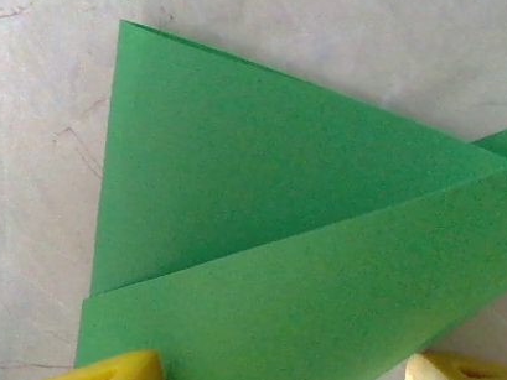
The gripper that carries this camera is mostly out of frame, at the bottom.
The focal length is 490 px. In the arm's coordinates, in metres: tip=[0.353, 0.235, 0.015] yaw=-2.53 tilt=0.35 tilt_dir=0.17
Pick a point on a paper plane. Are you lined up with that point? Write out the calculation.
Paper plane: at (299, 266)
Going straight down, the gripper lands at: (288, 375)
Offset right in the image ≈ 0.003 m
Offset up in the image ≈ 0.024 m
Image right, in the arm's axes = (cos(yaw), sin(yaw)) = (cos(-2.53), sin(-2.53)) = (-0.819, -0.574)
Image up, in the arm's axes = (-sin(yaw), cos(yaw)) = (0.574, -0.819)
Move = offset right × image right + offset up × image up = 0.003 × (-0.819, -0.574) + 0.024 × (0.574, -0.819) = (0.011, -0.021) m
New position = tip + move = (0.353, 0.235) + (0.011, -0.021) = (0.364, 0.214) m
Distance to move = √(0.011² + (-0.021)²) = 0.024 m
Lined up (within 0.02 m)? 0.024 ≥ 0.02, so no
